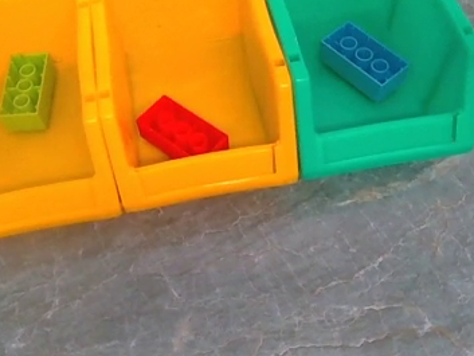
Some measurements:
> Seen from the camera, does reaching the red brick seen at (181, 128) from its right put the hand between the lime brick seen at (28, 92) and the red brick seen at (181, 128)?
No.
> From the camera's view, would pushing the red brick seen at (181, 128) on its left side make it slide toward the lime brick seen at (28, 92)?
No.
